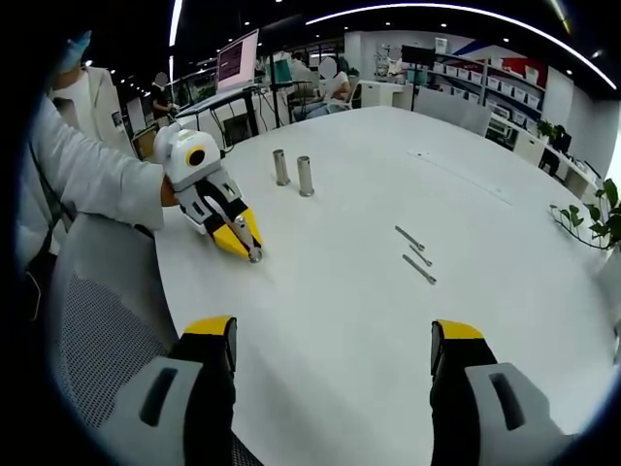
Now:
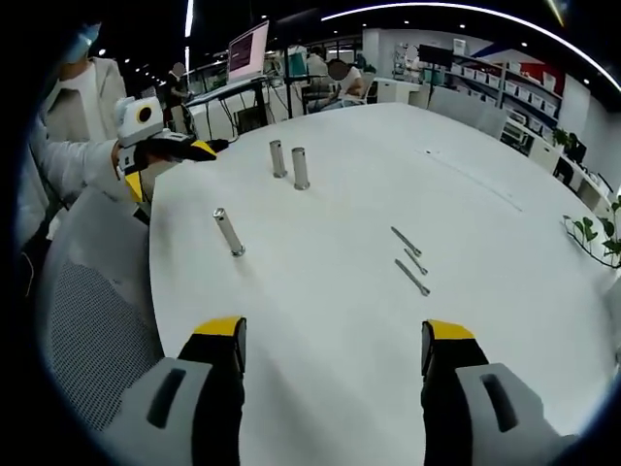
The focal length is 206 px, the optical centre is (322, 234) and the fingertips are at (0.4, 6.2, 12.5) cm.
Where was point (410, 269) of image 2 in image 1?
[416, 262]
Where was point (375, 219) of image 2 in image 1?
[378, 222]
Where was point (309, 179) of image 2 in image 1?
[312, 186]
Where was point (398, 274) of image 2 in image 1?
[405, 267]
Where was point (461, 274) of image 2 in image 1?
[461, 264]
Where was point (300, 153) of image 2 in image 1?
[305, 162]
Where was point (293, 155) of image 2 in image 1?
[298, 164]
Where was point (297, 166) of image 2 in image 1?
[302, 174]
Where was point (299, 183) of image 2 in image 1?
[304, 190]
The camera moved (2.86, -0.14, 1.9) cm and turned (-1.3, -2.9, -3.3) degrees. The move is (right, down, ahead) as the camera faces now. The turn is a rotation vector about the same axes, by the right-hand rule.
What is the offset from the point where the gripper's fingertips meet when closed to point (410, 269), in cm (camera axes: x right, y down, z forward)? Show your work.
Match in image 1: (416, 262)
Lens distortion: too large to triangulate
Estimated depth ≈ 20.6 cm
Right of the camera ≈ 9.4 cm
Down from the camera ≈ 3.7 cm
From the fingertips = (right, down, depth) − fingertips = (9.4, 3.7, 20.6) − (0.4, 6.2, 12.5) = (9.0, -2.5, 8.1) cm
Would the fingertips close on that exact spot? no
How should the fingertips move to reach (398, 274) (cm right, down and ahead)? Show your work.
Match in image 1: (405, 267)
Lens distortion: too large to triangulate
Estimated depth ≈ 20.4 cm
Right of the camera ≈ 7.9 cm
Down from the camera ≈ 4.1 cm
From the fingertips = (right, down, depth) − fingertips = (7.9, 4.1, 20.4) − (0.4, 6.2, 12.5) = (7.5, -2.1, 7.9) cm
Would the fingertips close on that exact spot? no
